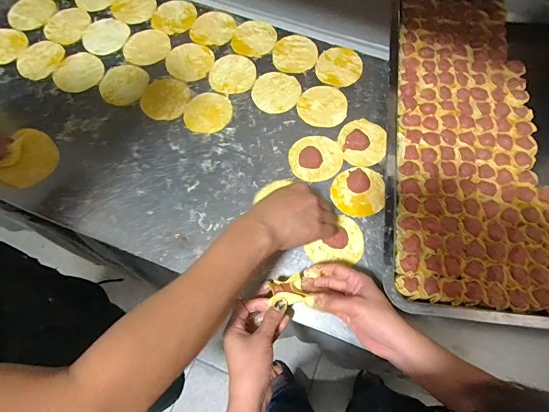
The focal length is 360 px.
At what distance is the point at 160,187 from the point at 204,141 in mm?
102

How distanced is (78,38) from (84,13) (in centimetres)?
6.1

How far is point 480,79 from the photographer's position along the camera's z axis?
57.8 cm

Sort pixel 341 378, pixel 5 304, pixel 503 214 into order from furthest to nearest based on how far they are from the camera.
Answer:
pixel 341 378, pixel 503 214, pixel 5 304

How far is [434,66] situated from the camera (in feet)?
1.944

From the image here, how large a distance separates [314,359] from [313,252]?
2.712 ft

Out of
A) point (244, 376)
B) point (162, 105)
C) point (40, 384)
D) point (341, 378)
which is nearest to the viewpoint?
point (40, 384)

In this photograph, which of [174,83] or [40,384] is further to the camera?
[174,83]

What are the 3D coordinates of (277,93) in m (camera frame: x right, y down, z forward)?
(0.005, -0.194, 0.627)

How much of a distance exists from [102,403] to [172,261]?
0.267m

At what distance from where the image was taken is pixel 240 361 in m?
0.397

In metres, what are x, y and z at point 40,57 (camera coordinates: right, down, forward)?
(-0.416, -0.265, 0.673)

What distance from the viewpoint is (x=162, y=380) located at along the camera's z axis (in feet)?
1.001

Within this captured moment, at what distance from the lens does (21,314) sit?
1.483ft

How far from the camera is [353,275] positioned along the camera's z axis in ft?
1.448

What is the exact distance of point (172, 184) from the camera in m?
0.570

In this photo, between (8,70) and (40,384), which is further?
(8,70)

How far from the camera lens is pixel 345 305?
1.312 feet

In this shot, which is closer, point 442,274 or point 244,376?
point 244,376

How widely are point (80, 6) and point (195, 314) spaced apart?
0.680 meters

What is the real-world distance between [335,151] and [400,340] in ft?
1.007

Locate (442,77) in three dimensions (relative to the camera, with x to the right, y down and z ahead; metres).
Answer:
(0.279, -0.213, 0.583)

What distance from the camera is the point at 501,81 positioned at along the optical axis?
1.893 feet
